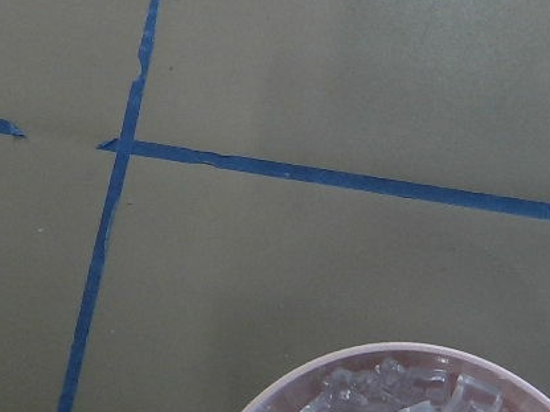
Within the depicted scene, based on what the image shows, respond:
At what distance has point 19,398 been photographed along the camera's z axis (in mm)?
421

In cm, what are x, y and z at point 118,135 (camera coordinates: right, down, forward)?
(-10.6, -4.8, 42.6)

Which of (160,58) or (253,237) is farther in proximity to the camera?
(160,58)

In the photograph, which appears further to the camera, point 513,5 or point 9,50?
point 9,50

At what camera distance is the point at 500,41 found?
38.0 cm

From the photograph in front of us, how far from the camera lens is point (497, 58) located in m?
0.379

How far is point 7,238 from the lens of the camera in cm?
43.5

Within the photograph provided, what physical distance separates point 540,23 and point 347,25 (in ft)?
0.409

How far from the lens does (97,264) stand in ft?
1.376

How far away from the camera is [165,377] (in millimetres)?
402

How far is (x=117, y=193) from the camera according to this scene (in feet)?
1.384

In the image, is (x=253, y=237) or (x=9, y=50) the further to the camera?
(x=9, y=50)

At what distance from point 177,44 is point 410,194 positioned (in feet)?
0.623

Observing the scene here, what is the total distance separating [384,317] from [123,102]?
0.745ft

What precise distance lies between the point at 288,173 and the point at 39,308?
0.621ft

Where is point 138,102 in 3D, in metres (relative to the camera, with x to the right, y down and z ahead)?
(-0.093, -0.071, 0.426)

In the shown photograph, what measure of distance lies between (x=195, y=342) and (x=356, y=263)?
0.115 m

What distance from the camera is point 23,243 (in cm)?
43.2

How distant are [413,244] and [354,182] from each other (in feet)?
0.177

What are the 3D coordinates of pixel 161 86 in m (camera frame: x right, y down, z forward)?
(-0.077, -0.082, 0.423)

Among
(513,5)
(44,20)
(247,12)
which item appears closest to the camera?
(513,5)

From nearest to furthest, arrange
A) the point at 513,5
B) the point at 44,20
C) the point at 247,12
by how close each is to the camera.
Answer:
the point at 513,5, the point at 247,12, the point at 44,20

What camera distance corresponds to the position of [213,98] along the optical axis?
1.362ft
